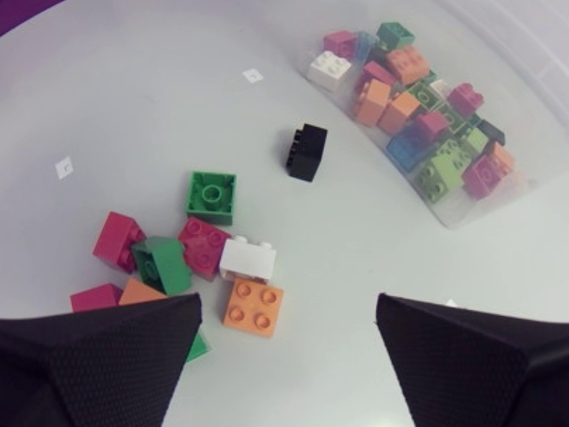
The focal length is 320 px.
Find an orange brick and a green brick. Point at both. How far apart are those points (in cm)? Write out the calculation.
Orange brick: pixel (254, 305), depth: about 19.1 cm
Green brick: pixel (210, 195), depth: about 22.3 cm
Difference in the image plane: about 7.8 cm
Depth difference = 22.3 - 19.1 = 3.2 cm
Total distance = sqrt(difference in the image plane^2 + depth difference^2) = sqrt(7.8^2 + 3.2^2) = 8.4 cm
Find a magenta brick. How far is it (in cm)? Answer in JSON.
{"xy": [119, 234], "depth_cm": 18.2}
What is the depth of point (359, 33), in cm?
20.9
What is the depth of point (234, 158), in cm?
25.3
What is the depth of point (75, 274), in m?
0.194
